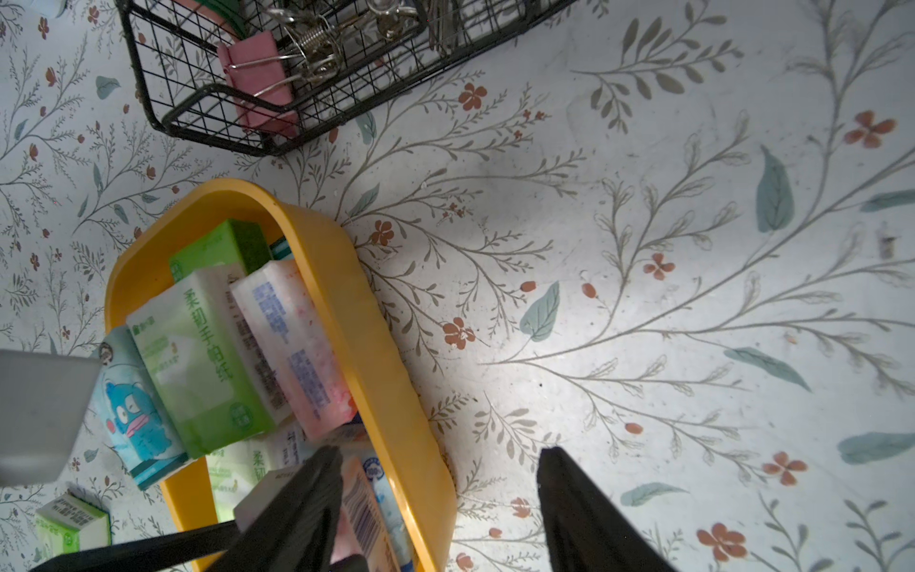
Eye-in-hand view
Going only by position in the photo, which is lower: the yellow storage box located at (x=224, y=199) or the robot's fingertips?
the robot's fingertips
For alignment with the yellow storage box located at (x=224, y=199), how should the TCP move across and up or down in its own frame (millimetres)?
left by 118 mm; up by 47 mm
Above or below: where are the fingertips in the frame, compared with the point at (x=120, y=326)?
below
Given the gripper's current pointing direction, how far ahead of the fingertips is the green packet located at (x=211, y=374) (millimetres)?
around 49 mm
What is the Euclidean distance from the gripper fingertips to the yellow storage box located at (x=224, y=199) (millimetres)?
around 167 mm
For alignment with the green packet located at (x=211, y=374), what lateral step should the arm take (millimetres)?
left by 106 mm
